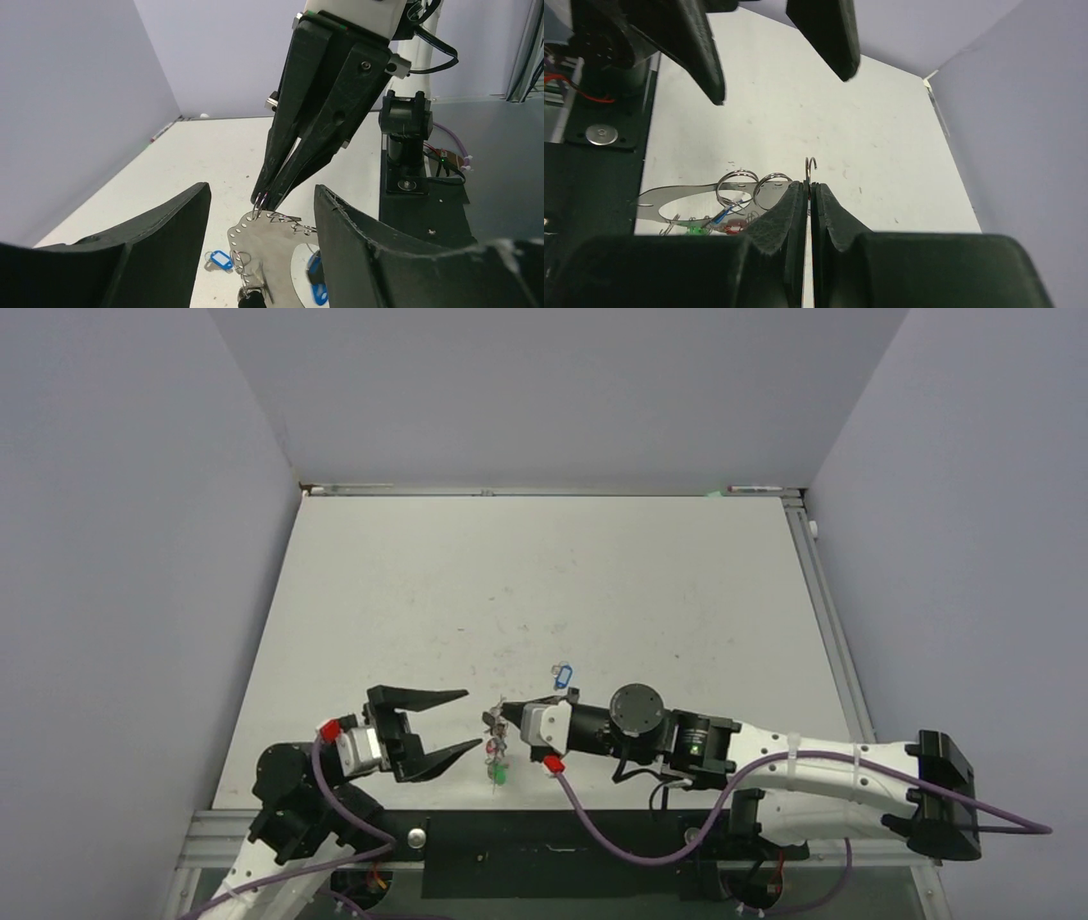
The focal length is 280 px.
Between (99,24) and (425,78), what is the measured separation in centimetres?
83.5

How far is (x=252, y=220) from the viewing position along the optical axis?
0.664ft

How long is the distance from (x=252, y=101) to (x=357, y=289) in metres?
0.915

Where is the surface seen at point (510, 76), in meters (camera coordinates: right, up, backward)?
(0.575, 0.194, -0.657)

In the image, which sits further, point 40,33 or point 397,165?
point 40,33

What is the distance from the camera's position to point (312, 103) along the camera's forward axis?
190mm

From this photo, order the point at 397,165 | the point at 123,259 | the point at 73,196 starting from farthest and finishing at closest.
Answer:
the point at 73,196 > the point at 397,165 > the point at 123,259

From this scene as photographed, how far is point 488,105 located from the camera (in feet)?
2.210

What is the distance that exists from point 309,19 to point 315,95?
4.8 cm

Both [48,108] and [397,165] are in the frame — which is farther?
[48,108]

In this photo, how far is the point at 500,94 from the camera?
69.0 cm

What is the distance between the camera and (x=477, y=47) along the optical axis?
0.656 metres

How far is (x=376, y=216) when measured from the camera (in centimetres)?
47.4

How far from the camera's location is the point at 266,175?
0.627 ft

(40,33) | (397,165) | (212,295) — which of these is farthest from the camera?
(40,33)

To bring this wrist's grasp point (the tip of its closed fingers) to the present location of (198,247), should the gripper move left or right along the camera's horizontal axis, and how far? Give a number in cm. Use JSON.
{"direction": "left", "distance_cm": 2.8}

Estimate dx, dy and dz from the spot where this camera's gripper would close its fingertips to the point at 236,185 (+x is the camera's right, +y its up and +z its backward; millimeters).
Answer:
(-72, -47, -479)

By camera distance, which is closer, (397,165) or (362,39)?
(362,39)

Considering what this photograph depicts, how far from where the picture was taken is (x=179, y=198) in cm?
11.9

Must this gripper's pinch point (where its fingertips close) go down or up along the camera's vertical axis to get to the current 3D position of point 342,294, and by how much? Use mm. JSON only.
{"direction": "down", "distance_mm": 27}

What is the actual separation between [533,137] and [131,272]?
0.740 m

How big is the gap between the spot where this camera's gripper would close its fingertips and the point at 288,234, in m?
0.067

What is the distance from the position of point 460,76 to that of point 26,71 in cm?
104.0

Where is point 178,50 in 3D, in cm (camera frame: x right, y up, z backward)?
(-31.0, 36.2, -93.4)

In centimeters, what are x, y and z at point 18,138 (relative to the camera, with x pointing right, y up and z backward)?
(-56.1, 4.3, -61.2)

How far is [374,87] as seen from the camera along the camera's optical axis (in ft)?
0.595

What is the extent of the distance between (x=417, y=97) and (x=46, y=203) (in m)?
0.844
